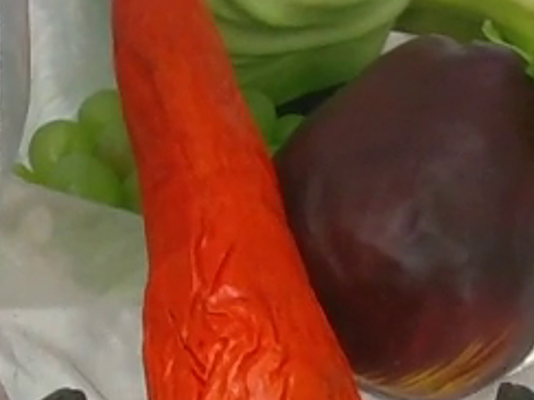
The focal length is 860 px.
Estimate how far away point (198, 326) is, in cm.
14.5
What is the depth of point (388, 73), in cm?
17.6
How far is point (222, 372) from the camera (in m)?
0.141
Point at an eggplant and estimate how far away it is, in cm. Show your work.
Location: (423, 178)
Opposite edges: (373, 63), (521, 358)
Size in the image = sqrt((521 - 373)^2 + (358 - 63)^2) = 330 px
Actual size ≈ 6.8 cm
Depth = focal length * actual size / size in the image = 860 * 6.8 / 330 = 17.7 cm
